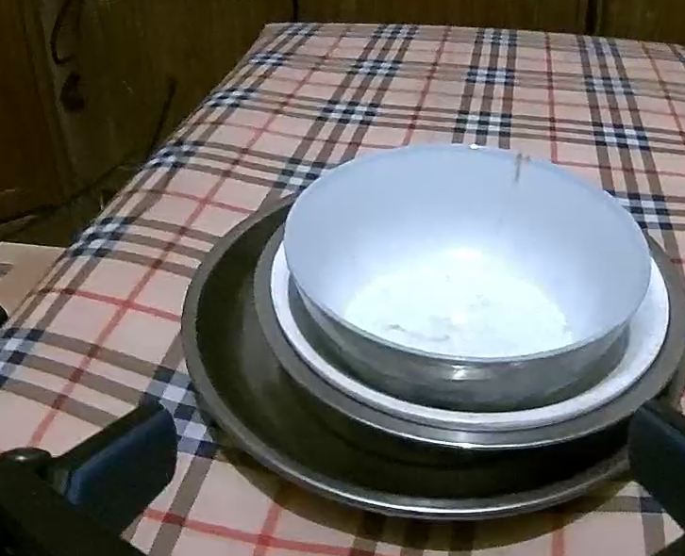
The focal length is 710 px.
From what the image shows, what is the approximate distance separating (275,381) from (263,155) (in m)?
0.223

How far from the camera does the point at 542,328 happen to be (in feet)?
0.884

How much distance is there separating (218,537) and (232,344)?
8.3 centimetres

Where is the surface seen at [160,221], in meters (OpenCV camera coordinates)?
(-0.102, -0.031, 0.386)

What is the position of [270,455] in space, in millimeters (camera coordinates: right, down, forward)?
(-25, 59, 230)

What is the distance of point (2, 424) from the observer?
262 mm

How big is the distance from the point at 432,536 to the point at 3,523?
0.176 meters

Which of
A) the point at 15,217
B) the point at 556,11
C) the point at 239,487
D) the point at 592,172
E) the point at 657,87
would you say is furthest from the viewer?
the point at 15,217

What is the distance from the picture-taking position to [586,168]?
1.440 ft

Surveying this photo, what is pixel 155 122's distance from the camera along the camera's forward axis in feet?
3.406

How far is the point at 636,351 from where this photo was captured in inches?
9.05

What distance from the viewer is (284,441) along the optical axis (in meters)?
0.239

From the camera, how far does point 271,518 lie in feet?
0.788

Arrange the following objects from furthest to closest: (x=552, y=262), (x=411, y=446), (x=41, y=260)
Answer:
(x=41, y=260) → (x=552, y=262) → (x=411, y=446)

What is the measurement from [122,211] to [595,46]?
1.588 ft

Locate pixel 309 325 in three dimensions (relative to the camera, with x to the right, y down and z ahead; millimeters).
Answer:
(-11, 16, 237)

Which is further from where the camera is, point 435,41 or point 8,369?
point 435,41

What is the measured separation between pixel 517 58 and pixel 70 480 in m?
0.588

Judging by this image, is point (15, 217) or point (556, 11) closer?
point (556, 11)

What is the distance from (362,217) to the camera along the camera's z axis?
286 mm

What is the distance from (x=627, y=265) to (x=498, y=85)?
0.352 m

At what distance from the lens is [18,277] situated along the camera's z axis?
0.584 meters
